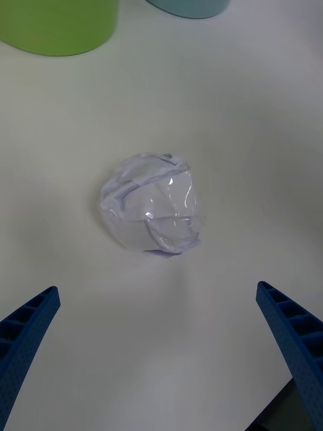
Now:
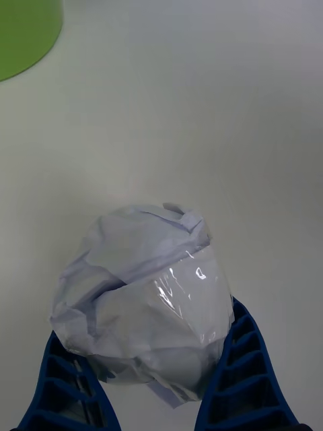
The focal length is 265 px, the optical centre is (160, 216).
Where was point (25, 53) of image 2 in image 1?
[92, 39]
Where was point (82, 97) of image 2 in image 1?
[126, 79]
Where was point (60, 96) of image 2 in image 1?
[111, 75]
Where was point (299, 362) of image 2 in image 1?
[250, 275]
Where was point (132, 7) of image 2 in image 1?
[168, 22]
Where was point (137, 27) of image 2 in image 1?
[170, 37]
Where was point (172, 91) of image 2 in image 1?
[190, 87]
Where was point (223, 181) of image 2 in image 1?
[217, 154]
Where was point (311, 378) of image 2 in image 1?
[256, 286]
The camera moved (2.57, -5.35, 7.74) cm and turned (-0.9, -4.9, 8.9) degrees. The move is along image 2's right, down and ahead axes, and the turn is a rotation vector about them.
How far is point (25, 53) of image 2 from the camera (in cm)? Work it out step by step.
In image 1: (92, 39)
Lens distortion: small
With the camera's turn undone = (92, 39) rotated by (0.9, 4.9, -8.9) degrees = (89, 48)
Shift in x = 89 - 25 = 64 px
Pixels from centre = 89 - 160 = -71 px
Depth = (focal length * move right - pixels from centre * move ahead) / shift = (265 * 2.57 - (-71) * 7.74) / 64 = (681.05 - (-549.54)) / 64 = 1230.59 / 64 = 19.2 cm
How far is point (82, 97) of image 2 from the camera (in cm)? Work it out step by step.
In image 1: (126, 79)
Lens distortion: small
With the camera's turn undone = (126, 79) rotated by (0.9, 4.9, -8.9) degrees = (128, 80)
Shift in x = 128 - 82 = 46 px
Pixels from centre = 128 - 160 = -32 px
Depth = (focal length * move right - pixels from centre * move ahead) / shift = (265 * 2.57 - (-32) * 7.74) / 46 = (681.05 - (-247.68)) / 46 = 928.73 / 46 = 20.2 cm
